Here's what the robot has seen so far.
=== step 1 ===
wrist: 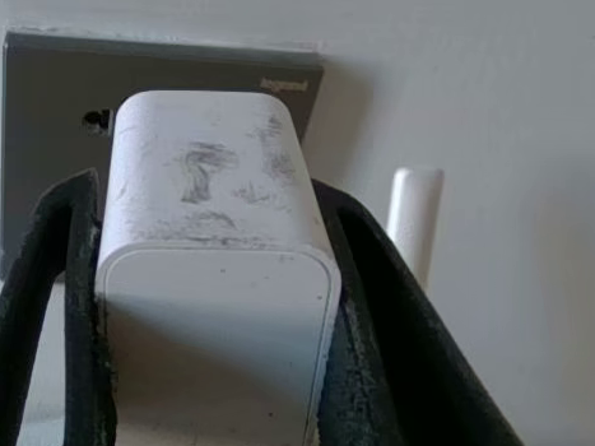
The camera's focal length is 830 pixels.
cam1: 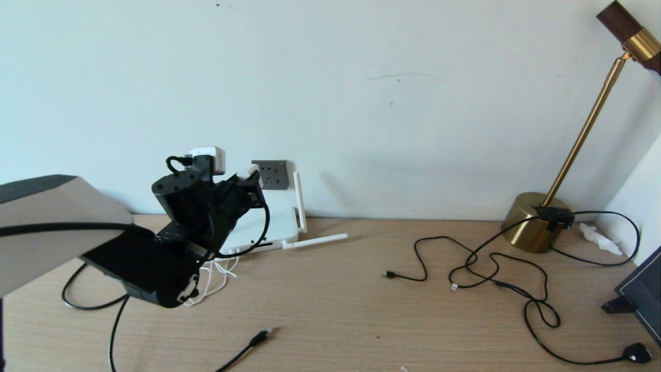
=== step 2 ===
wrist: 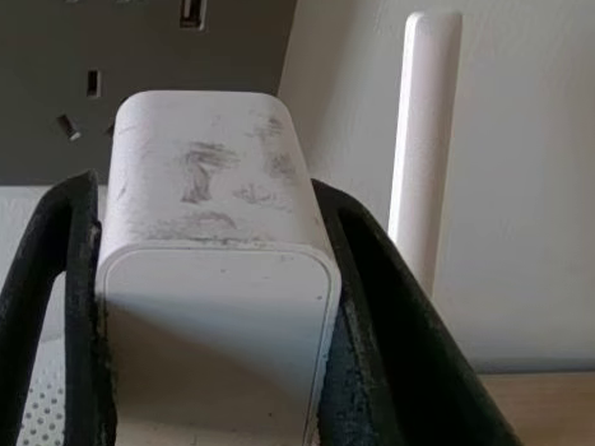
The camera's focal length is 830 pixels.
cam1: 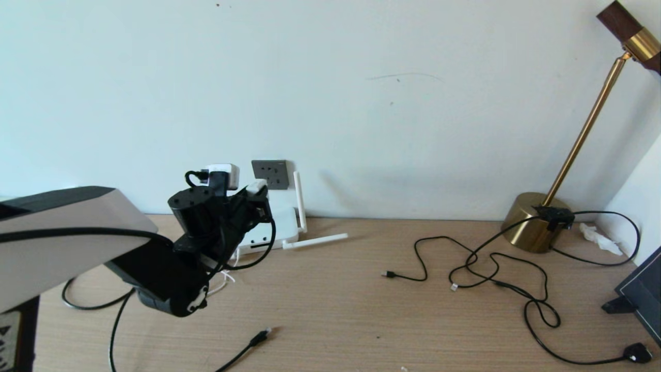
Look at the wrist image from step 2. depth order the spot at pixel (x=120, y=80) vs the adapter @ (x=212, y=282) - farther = spot at pixel (x=120, y=80)
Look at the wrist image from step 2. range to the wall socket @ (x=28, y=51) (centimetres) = 21
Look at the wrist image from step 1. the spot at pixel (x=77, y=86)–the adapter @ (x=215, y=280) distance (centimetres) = 15
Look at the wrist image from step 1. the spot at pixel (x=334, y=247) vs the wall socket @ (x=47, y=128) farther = wall socket @ (x=47, y=128)
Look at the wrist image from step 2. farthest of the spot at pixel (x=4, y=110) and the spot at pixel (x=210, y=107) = spot at pixel (x=4, y=110)
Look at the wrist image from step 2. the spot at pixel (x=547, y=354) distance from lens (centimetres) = 37
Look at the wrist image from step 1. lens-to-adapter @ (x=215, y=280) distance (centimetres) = 9
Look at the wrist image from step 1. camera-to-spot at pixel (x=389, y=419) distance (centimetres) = 8
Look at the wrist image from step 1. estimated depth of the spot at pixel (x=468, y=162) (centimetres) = 28
